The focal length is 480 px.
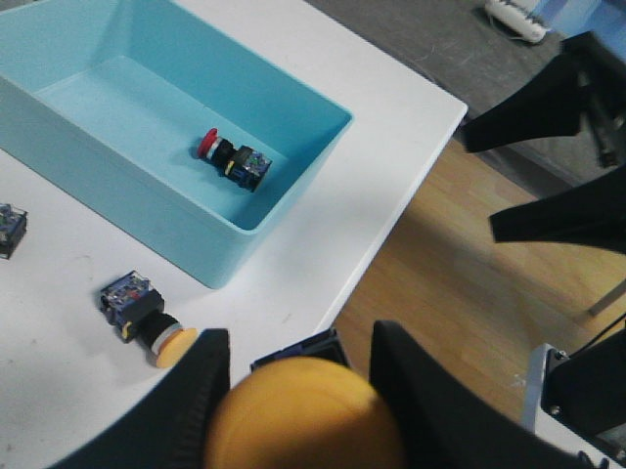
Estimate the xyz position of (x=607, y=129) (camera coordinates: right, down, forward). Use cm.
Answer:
(17.4, -5.0, 28.6)

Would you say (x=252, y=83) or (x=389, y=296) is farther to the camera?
(x=389, y=296)

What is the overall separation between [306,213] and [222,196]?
0.324ft

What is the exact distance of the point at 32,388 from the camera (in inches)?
13.48

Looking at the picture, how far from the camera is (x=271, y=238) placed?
0.51 m

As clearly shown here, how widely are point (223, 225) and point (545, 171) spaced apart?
0.71 m

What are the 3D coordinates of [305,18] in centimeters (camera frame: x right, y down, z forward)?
(-1.4, -34.7, 85.6)

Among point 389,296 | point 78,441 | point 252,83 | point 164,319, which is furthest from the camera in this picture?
point 389,296

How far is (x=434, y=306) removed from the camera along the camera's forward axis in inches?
67.12

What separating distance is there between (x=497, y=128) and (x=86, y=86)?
1.477 ft

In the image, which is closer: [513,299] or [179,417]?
[179,417]

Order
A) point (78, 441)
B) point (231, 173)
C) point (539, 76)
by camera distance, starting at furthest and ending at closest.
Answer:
1. point (231, 173)
2. point (78, 441)
3. point (539, 76)

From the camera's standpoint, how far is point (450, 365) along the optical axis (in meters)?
1.56

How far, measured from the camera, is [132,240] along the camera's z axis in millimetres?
449

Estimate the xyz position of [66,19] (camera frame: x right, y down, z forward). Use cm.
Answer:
(-24.5, -19.3, 48.0)

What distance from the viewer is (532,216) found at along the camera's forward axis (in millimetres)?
256

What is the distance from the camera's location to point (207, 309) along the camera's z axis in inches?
17.00

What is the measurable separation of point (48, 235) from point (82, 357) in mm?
118

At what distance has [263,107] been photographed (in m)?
0.59

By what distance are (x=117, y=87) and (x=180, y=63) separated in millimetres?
83

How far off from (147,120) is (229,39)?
0.14 m

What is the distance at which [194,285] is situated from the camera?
0.44 meters

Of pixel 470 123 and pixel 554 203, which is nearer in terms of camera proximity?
pixel 554 203
